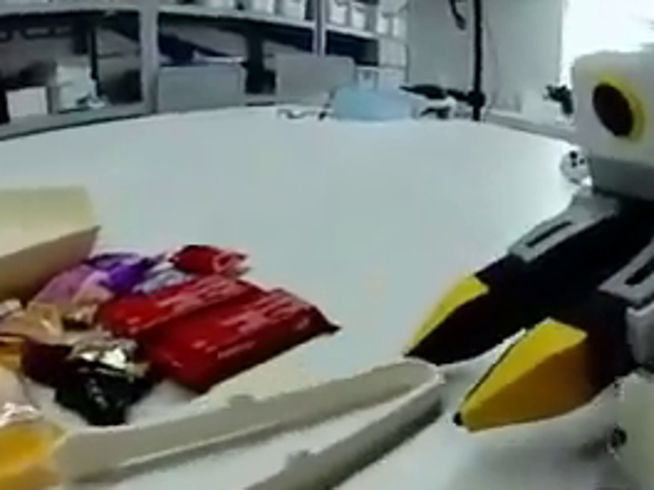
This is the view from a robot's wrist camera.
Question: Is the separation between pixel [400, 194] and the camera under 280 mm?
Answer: no

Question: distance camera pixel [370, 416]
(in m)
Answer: 0.174 m

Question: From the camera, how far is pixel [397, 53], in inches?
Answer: 190.5 in

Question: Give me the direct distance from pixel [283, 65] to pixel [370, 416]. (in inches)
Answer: 109.6 in

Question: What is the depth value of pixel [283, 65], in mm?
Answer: 2744 mm

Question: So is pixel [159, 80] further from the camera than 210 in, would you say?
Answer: no

